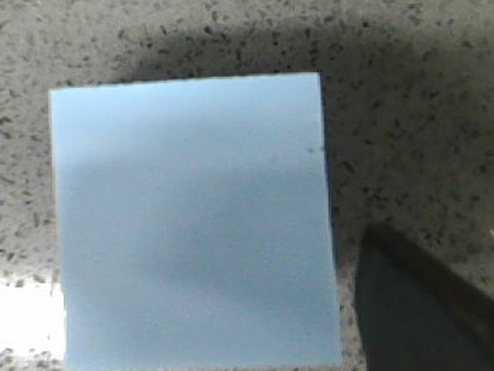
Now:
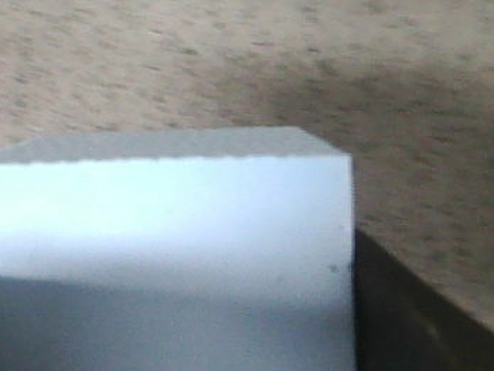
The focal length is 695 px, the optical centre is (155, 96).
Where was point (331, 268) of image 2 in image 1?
moved
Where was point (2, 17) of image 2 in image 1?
out of view
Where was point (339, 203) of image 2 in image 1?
moved
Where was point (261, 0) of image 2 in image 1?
out of view
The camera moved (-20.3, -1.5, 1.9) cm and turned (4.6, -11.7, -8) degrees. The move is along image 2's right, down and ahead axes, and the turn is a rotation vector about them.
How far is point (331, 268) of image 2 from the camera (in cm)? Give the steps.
Match in image 1: it moved, so can't triangulate
Depth by eye ≈ 10.5 cm
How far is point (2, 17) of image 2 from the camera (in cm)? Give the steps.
Match in image 1: out of view, so can't triangulate
Depth by eye ≈ 28.2 cm
